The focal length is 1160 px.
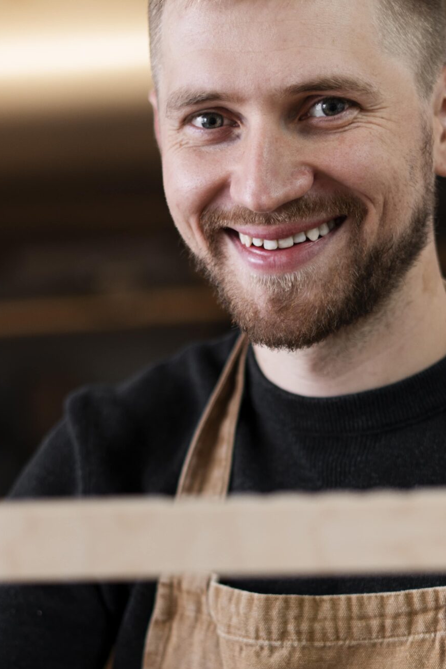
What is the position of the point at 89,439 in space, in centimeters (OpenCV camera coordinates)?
(-15, 12, 128)

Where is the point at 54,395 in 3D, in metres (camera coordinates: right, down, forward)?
(-0.56, 0.20, 3.87)

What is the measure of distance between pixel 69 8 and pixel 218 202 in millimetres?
2647

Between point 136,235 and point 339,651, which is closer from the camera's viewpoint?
point 339,651

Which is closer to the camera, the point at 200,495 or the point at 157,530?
the point at 157,530

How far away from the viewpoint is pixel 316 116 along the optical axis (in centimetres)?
111

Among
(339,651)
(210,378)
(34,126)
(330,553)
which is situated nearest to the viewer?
(330,553)

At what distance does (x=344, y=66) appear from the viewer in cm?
107

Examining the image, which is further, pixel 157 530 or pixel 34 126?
pixel 34 126

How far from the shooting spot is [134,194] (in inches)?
151

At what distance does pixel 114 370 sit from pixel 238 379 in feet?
8.97

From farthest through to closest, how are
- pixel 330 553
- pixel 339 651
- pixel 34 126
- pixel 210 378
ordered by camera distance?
pixel 34 126
pixel 210 378
pixel 339 651
pixel 330 553

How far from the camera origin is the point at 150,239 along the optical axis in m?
3.82

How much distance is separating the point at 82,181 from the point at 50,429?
82 cm

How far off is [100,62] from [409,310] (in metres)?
2.71

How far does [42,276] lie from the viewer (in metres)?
3.82

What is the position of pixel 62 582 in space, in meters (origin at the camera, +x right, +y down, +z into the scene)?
(-0.17, 0.26, 1.23)

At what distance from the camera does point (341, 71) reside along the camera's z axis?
3.49 ft

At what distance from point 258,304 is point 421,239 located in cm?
18

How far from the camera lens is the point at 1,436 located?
12.4 feet

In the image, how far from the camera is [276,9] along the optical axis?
1.04 metres

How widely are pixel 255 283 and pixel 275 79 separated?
21cm

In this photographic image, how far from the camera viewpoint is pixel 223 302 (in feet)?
4.03
